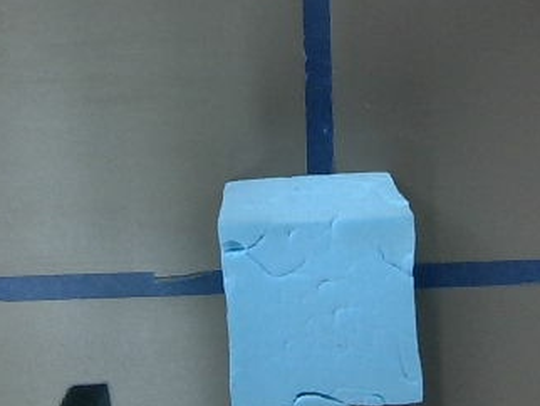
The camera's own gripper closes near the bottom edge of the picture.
In the camera picture, the vertical way to aim at the block seen at column 317, row 245 is up.
Along where the gripper points, the separation between its tips and the block seen at column 317, row 245 is 2.9in.
The off-center distance of the block seen at column 317, row 245 from the gripper centerline is 0.1in to the left.
